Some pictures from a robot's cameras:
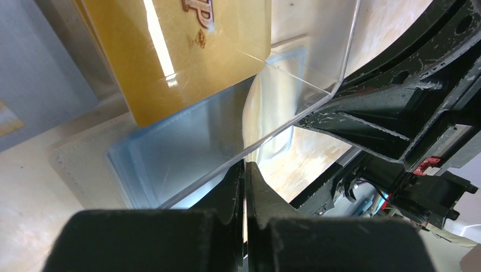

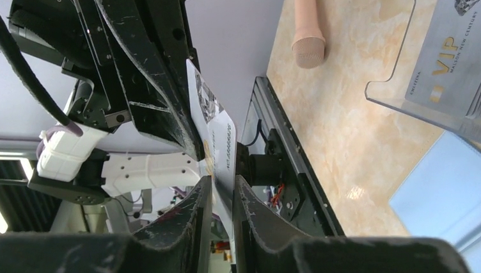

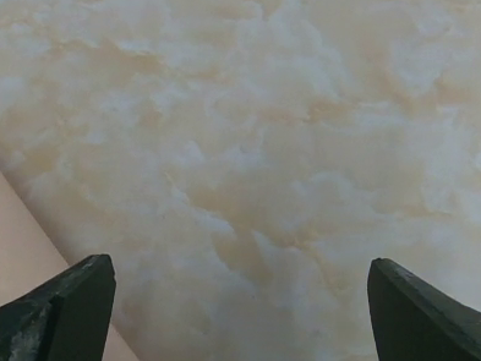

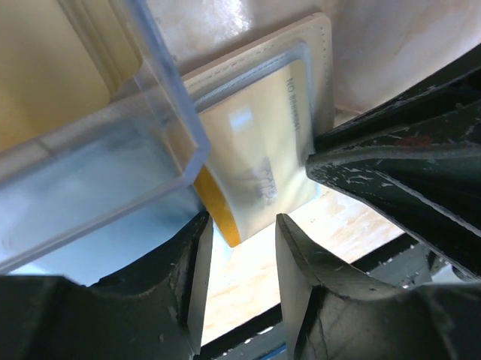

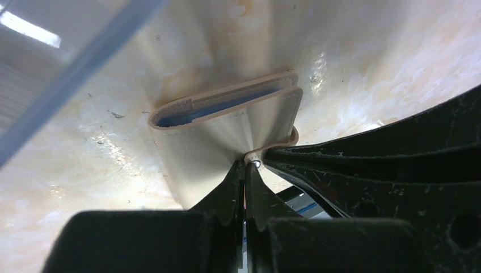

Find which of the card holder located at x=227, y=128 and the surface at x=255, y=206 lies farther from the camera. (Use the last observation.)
the card holder located at x=227, y=128
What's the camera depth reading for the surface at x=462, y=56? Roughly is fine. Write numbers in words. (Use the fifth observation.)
twenty centimetres
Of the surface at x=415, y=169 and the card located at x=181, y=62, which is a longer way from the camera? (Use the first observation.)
the surface at x=415, y=169
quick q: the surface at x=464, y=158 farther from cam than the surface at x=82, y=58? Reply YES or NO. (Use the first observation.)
YES
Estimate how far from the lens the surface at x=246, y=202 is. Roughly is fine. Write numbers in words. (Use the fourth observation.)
fourteen centimetres
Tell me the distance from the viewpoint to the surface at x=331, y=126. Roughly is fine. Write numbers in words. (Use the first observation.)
eighteen centimetres
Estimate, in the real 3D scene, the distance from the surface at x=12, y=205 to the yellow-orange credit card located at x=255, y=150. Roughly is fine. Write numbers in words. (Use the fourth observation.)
nine centimetres
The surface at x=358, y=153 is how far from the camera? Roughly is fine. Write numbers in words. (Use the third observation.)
twenty-two centimetres
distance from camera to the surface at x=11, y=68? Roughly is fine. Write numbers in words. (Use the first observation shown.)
seven centimetres
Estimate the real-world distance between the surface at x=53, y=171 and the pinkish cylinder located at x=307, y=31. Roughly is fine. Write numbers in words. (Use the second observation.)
forty-four centimetres
